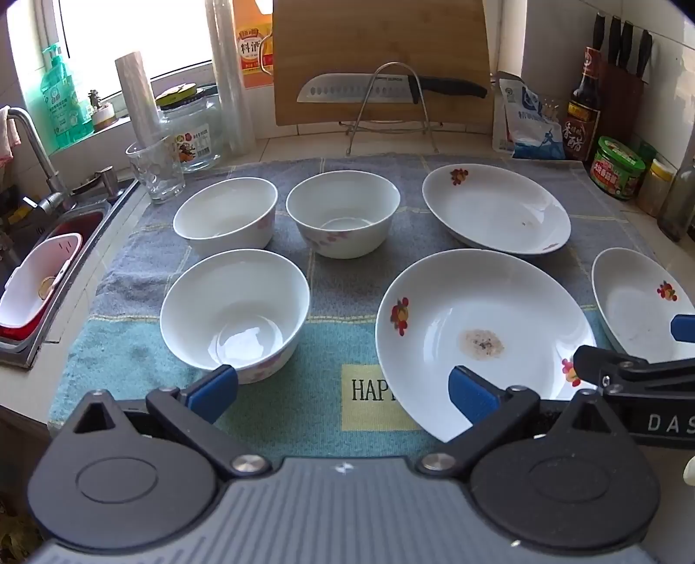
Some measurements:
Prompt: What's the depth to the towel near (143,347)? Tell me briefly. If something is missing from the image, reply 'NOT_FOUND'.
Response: It's roughly 0.250 m from the lens.

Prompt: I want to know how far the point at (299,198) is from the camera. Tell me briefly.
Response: 0.313 m or so.

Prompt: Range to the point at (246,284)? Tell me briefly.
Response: Looks like 0.246 m.

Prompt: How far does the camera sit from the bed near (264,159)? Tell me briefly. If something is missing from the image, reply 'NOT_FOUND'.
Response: NOT_FOUND

